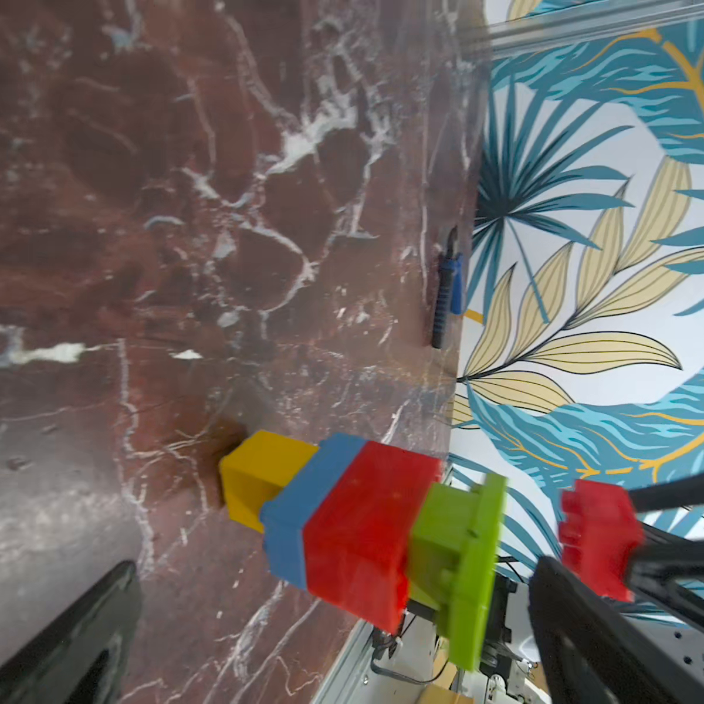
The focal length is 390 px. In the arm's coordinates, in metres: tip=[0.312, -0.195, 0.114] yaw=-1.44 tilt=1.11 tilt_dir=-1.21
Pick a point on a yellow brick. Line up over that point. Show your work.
Yellow brick: at (264, 463)
Spot straight below the gripper: (86, 470)
Error right in the picture: about 0.066 m
Error up in the picture: about -0.025 m
Picture right, in the arm's axes = (cos(yaw), sin(yaw)) = (cos(-1.44), sin(-1.44)) = (0.130, -0.991)
Picture up, in the arm's axes = (-sin(yaw), cos(yaw)) = (0.991, 0.130)
Move = error right * picture right + error up * picture up = 0.066 * (0.130, -0.991) + (-0.025) * (0.991, 0.130) = (-0.016, -0.069) m
Target = tip + move = (0.312, -0.195) + (-0.016, -0.069) = (0.296, -0.264) m
Length of the move = sqrt((-0.016)^2 + (-0.069)^2) = 0.071 m
Lined up before moving (within 0.02 m)? 0.071 >= 0.02, so no
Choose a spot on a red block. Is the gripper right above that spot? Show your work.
Red block: at (358, 529)
Spot straight below the gripper: (86, 470)
Error right in the picture: about 0.048 m
Error up in the picture: about -0.027 m
Picture right, in the arm's axes = (cos(yaw), sin(yaw)) = (cos(-1.44), sin(-1.44)) = (0.130, -0.991)
Picture up, in the arm's axes = (-sin(yaw), cos(yaw)) = (0.991, 0.130)
Move = error right * picture right + error up * picture up = 0.048 * (0.130, -0.991) + (-0.027) * (0.991, 0.130) = (-0.021, -0.051) m
Target = tip + move = (0.312, -0.195) + (-0.021, -0.051) = (0.291, -0.246) m
Length of the move = sqrt((-0.021)^2 + (-0.051)^2) = 0.055 m
Lined up (within 0.02 m)? 0.055 >= 0.02, so no
